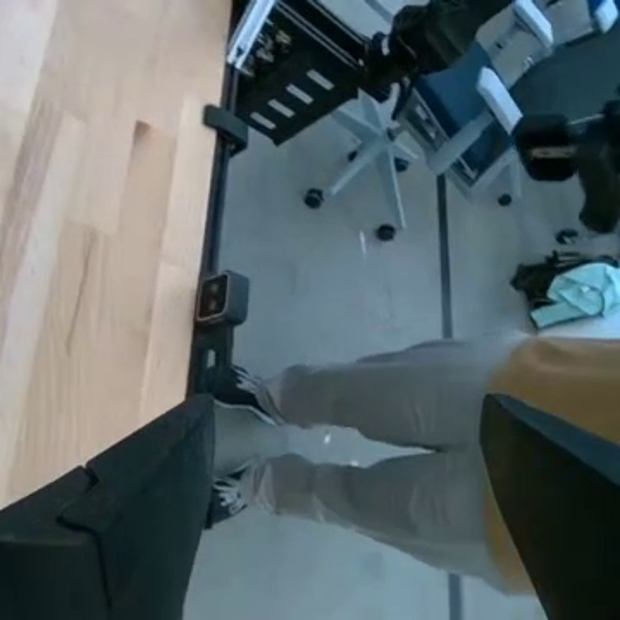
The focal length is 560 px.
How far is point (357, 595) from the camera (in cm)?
170.2
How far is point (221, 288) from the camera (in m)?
0.525
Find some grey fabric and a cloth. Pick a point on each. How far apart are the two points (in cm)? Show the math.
Grey fabric: at (405, 395), depth ≈ 94.2 cm
Cloth: at (596, 286), depth ≈ 272.6 cm
Gap in the image plane ≈ 132.9 cm
Depth gap = 272.6 - 94.2 = 178.4 cm
Distance = √(gap in the image plane² + depth gap²) = √(132.9² + 178.4²) = 222.5 cm
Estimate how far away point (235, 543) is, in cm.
147.3
